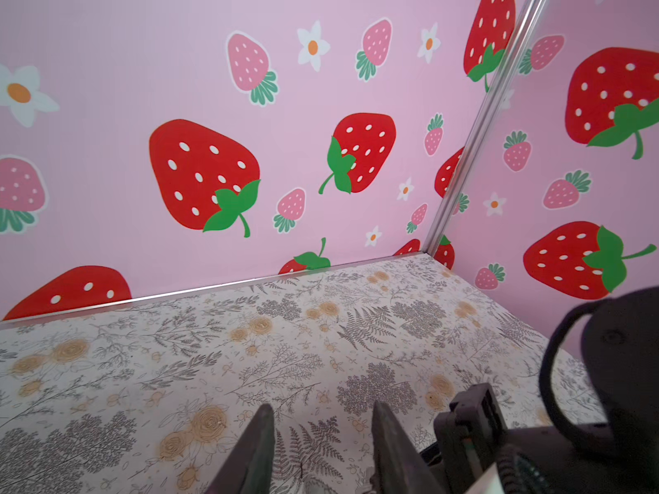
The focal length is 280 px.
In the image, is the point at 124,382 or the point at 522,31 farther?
the point at 522,31

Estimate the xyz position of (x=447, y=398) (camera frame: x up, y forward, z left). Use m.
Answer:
(-0.233, 0.445, -0.194)

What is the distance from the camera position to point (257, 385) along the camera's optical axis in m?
0.389

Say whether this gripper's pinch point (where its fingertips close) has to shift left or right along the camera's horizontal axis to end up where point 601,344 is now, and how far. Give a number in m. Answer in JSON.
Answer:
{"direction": "right", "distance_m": 0.108}

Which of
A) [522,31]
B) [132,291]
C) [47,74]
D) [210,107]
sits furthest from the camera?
[522,31]

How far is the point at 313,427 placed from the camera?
14.06 inches

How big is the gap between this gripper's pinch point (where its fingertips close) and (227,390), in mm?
339

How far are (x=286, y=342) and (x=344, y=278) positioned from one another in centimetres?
24.8

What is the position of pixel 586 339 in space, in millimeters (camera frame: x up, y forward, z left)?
(-35, 110, -103)

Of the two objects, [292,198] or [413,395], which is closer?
[413,395]

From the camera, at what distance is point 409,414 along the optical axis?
405 millimetres

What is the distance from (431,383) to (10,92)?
0.676 metres

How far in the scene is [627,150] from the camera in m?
0.580

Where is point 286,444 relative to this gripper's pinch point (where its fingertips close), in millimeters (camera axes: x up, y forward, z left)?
(-174, 240, 51)

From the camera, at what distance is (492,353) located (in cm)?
56.3

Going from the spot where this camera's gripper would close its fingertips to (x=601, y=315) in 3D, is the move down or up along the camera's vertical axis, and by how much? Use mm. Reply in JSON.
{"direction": "up", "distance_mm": 29}

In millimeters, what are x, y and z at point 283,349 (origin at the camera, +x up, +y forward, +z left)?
(-161, 452, 77)

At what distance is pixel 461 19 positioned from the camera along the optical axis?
0.614 meters

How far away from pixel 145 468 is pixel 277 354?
0.204m

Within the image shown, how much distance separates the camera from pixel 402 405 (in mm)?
416

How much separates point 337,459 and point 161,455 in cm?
20.2

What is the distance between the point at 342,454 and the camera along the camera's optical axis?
1.108 ft

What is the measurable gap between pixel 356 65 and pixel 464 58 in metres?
0.310

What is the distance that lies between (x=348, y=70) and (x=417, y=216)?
1.521ft

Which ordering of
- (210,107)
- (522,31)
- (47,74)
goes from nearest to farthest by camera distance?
(47,74), (210,107), (522,31)

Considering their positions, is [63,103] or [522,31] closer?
[63,103]

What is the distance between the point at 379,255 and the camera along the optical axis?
845 mm
